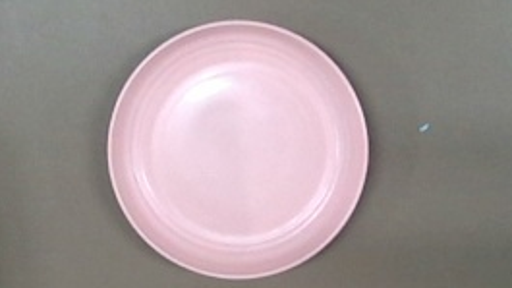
For my lab report, what is the width of the pink plate in cm?
20.1
